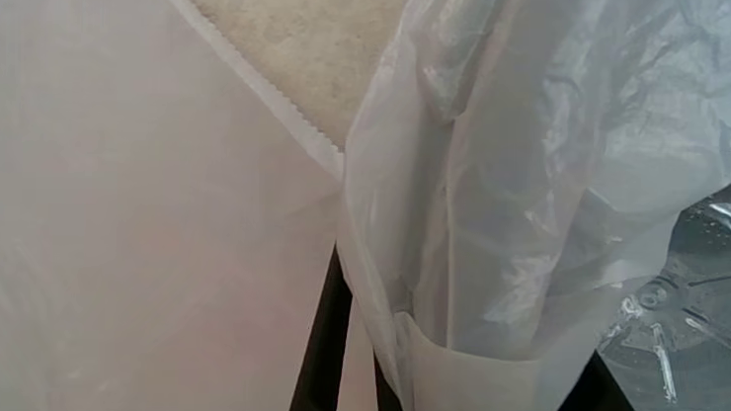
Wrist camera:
Query: Let me know the depth of pixel 210,82.
Result: About 21 cm
Query: Can you tell how far pixel 66,64 is from the camera?
Result: About 18 cm
Query: Is pixel 131,0 in excess of 40 cm from the lens? Reply YES or NO.
Result: NO
Query: depth of pixel 141,70
Result: About 20 cm
